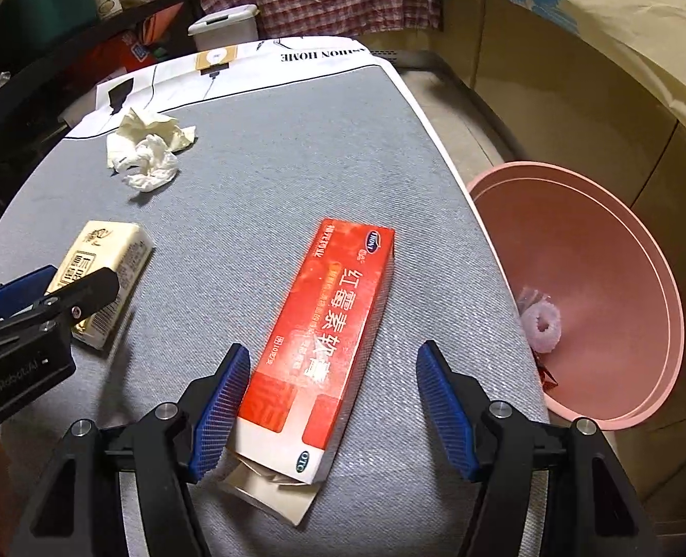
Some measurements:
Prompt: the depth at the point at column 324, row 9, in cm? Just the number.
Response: 76.9

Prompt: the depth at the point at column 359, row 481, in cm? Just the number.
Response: 10.0

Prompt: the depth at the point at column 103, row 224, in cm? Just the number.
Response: 15.5

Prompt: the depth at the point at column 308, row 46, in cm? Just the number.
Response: 32.9

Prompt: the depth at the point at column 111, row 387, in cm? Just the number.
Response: 12.5

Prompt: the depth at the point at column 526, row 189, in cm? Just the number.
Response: 27.1

